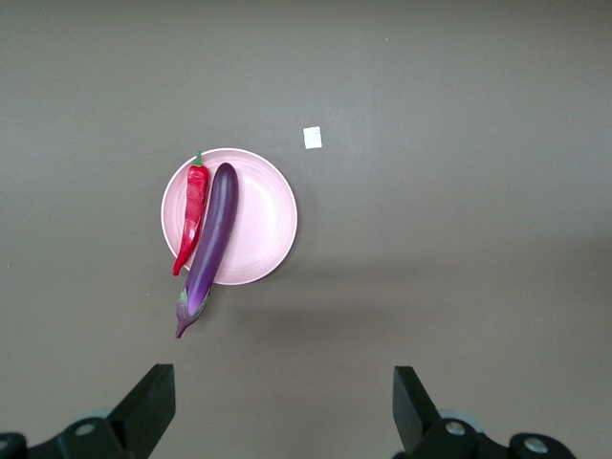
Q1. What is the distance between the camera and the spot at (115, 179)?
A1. 55.8 cm

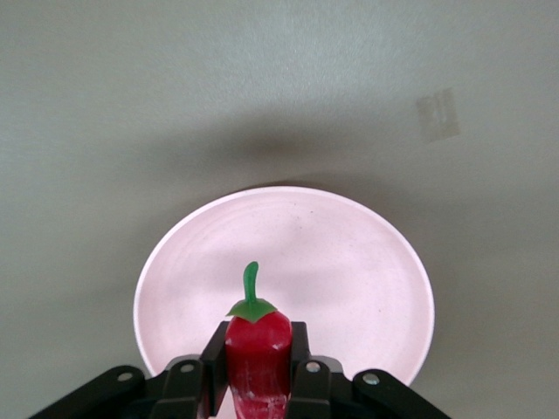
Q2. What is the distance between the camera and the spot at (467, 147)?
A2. 21.4 cm

